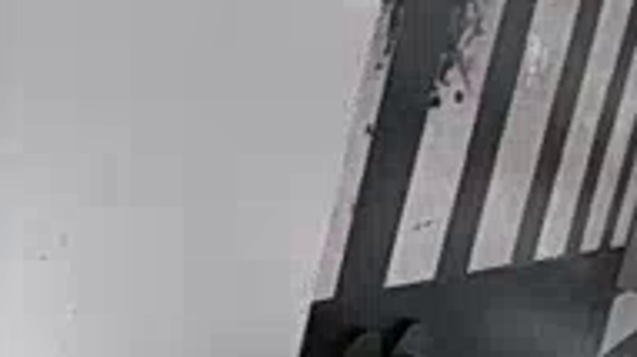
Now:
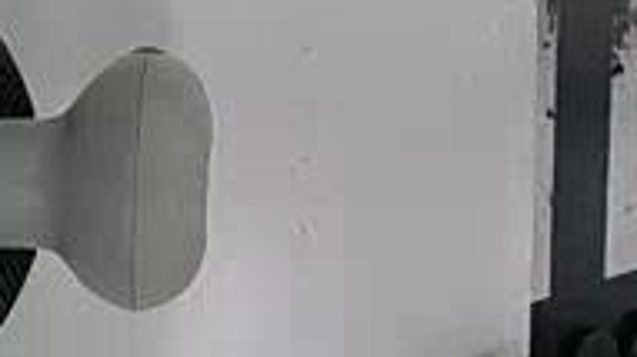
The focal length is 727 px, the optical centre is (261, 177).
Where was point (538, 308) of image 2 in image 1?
[320, 307]
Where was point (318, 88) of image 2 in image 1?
[147, 124]
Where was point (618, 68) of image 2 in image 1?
[436, 101]
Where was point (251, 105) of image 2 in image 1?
[77, 133]
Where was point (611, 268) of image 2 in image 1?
[392, 279]
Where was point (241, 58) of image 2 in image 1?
[76, 86]
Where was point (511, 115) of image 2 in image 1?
[324, 167]
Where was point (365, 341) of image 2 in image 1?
out of view
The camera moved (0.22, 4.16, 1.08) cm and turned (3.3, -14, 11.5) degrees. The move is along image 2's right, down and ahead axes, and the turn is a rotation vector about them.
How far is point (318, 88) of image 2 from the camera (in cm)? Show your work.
In image 1: (147, 124)
Lens distortion: small
Without the rotation = (147, 124) rotated by (-3.3, 14, -11.5) degrees = (321, 172)
Disparity in y = 172 - 88 = 84 px
Pixels from centre = 172 - 177 = -5 px
Depth = (focal length * move down - pixels from centre * move ahead) / disparity = (727 * 4.16 - (-5) * 1.08) / 84 = (3024.32 - (-5.4)) / 84 = 3029.72 / 84 = 36.1 cm
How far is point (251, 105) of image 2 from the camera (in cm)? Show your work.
In image 1: (77, 133)
Lens distortion: small
Without the rotation = (77, 133) rotated by (-3.3, 14, -11.5) degrees = (257, 194)
Disparity in y = 194 - 105 = 89 px
Pixels from centre = 194 - 177 = 17 px
Depth = (focal length * move down - pixels from centre * move ahead) / disparity = (727 * 4.16 - 17 * 1.08) / 89 = (3024.32 - 18.36) / 89 = 3005.96 / 89 = 33.8 cm
